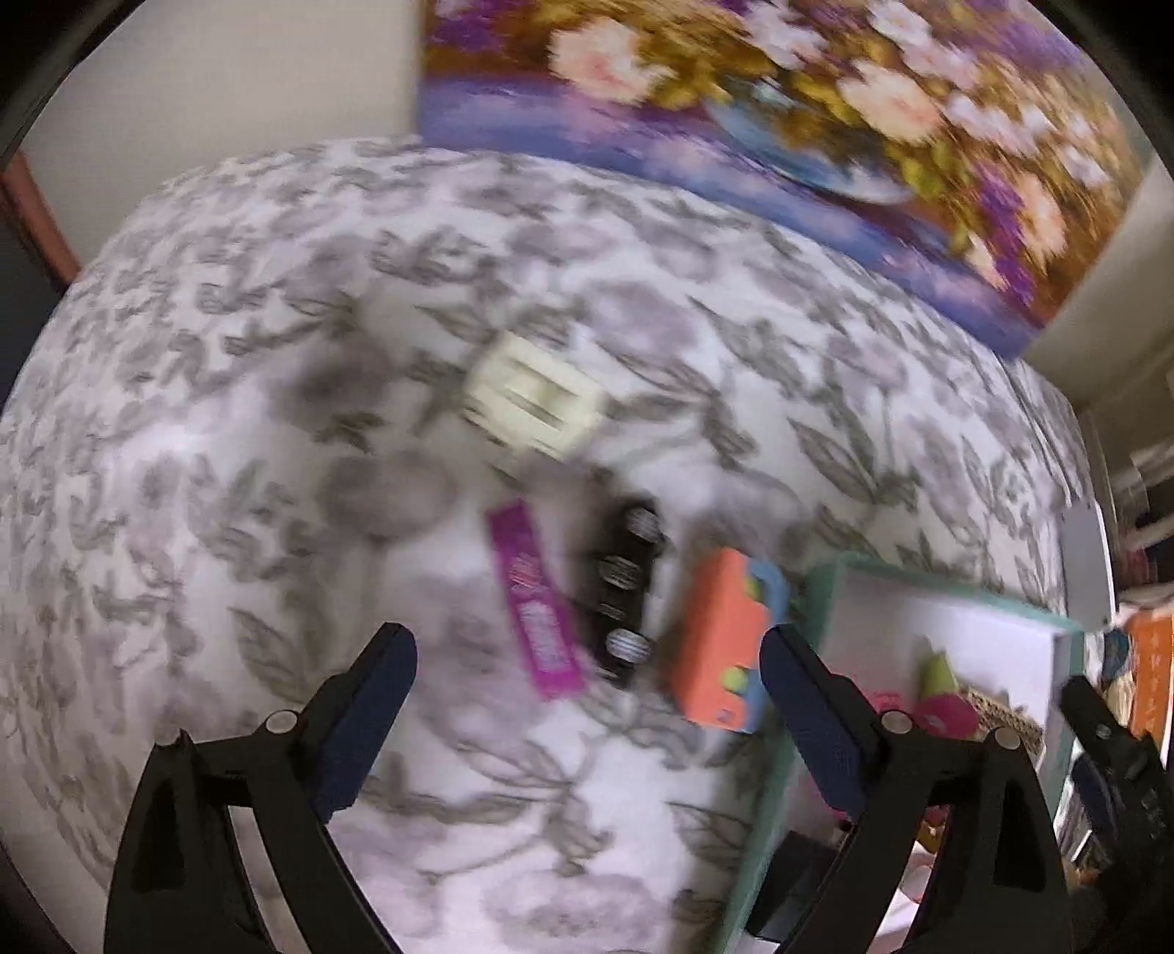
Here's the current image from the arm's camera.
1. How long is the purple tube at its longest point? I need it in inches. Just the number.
3.0
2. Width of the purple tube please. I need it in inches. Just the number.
0.8
